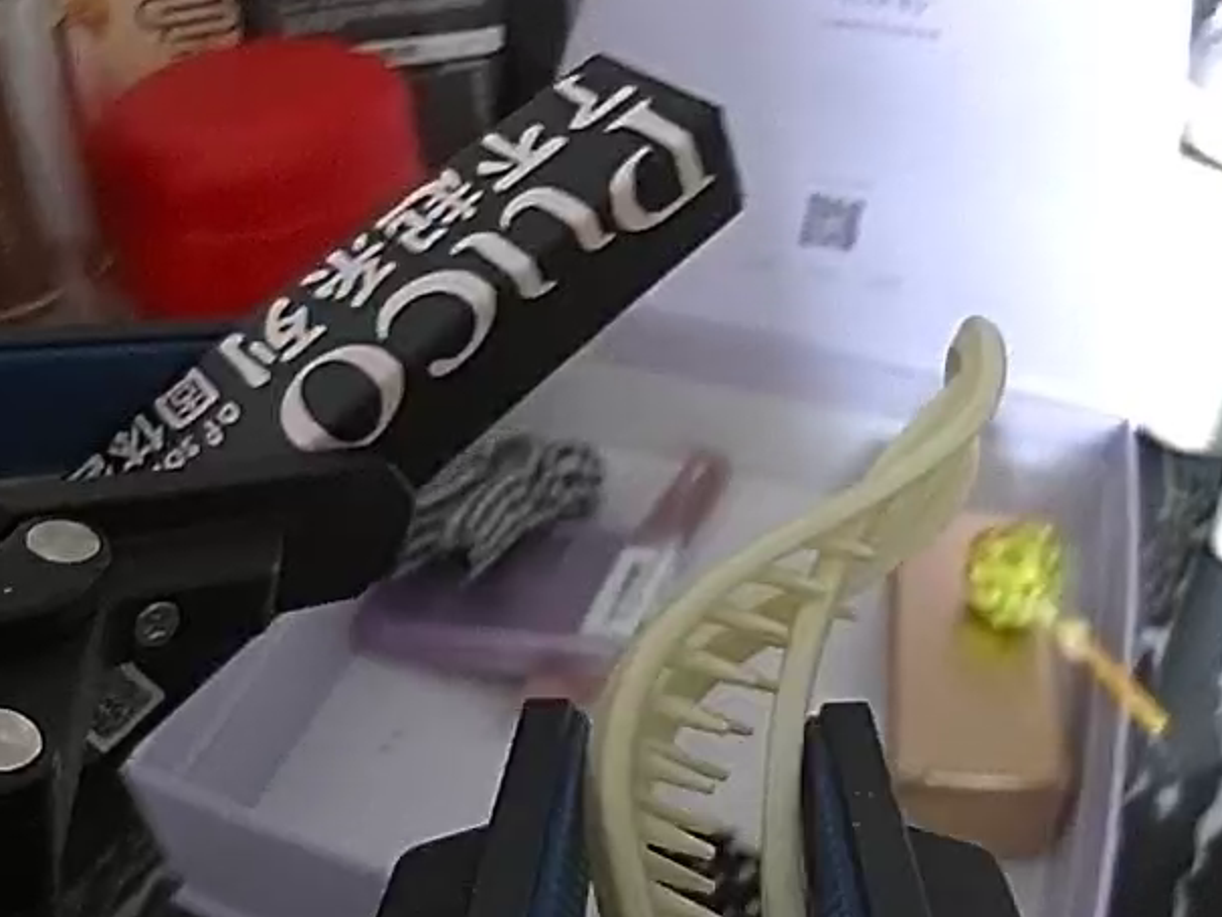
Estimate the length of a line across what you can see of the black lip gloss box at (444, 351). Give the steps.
Real span ~ 3.1 cm
Edges: (354, 234), (499, 421)
Span in pixels = sqrt((499 - 354)**2 + (421 - 234)**2) = 237 px
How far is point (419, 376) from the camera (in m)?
0.143
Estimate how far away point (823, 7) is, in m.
0.429
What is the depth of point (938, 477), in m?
0.134
